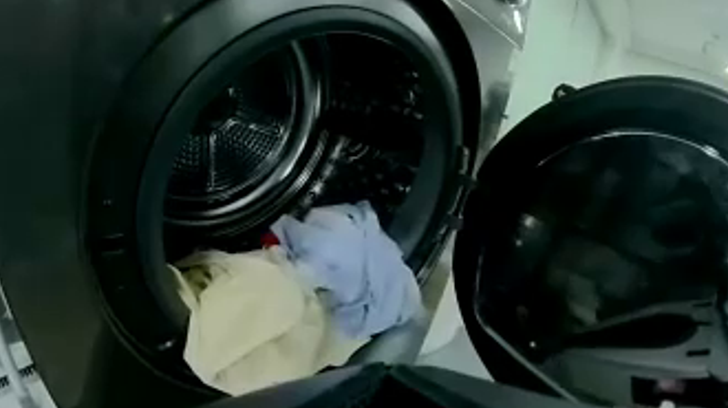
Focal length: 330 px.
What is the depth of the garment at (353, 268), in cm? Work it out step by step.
Physical size ≈ 17.6 cm
Opposite edges: (314, 209), (391, 325)
Apparent size = √((391 − 314)² + (325 − 209)²) = 139 px
Depth = focal length × physical size ÷ apparent size = 330 × 17.6 ÷ 139 = 41.8 cm
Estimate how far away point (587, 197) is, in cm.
33.7
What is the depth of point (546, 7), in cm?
246.8
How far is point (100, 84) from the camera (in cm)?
14.9
